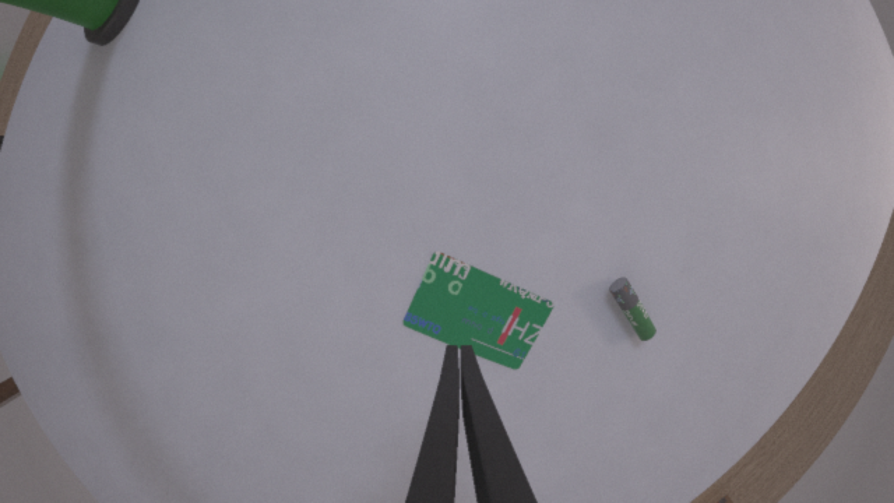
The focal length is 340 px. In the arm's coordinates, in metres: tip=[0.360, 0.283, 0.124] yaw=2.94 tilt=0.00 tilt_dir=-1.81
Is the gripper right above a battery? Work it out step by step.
Battery: pixel (633, 309)
Where the gripper would land: (454, 297)
Gap right in the picture: about 0.119 m
Gap up in the picture: about -0.009 m
Picture right, in the arm's axes = (cos(yaw), sin(yaw)) = (cos(2.94), sin(2.94)) = (-0.980, 0.200)
Picture up, in the arm's axes = (-sin(yaw), cos(yaw)) = (-0.200, -0.980)
Move = gap right * picture right + gap up * picture up = 0.119 * (-0.980, 0.200) + (-0.009) * (-0.200, -0.980) = (-0.115, 0.033) m
New position = tip + move = (0.360, 0.283) + (-0.115, 0.033) = (0.245, 0.316) m
Distance to move = sqrt((-0.115)^2 + 0.033^2) = 0.120 m
Lined up (within 0.02 m)? 0.120 >= 0.02, so no
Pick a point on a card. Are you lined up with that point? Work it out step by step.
Card: pixel (477, 310)
Where the gripper would land: (454, 297)
Gap right in the picture: about 0.014 m
Gap up in the picture: about -0.009 m
Picture right, in the arm's axes = (cos(yaw), sin(yaw)) = (cos(2.94), sin(2.94)) = (-0.980, 0.200)
Picture up, in the arm's axes = (-sin(yaw), cos(yaw)) = (-0.200, -0.980)
Move = gap right * picture right + gap up * picture up = 0.014 * (-0.980, 0.200) + (-0.009) * (-0.200, -0.980) = (-0.012, 0.012) m
New position = tip + move = (0.360, 0.283) + (-0.012, 0.012) = (0.348, 0.295) m
Distance to move = sqrt((-0.012)^2 + 0.012^2) = 0.017 m
Lined up (within 0.02 m)? 0.017 < 0.02, so yes
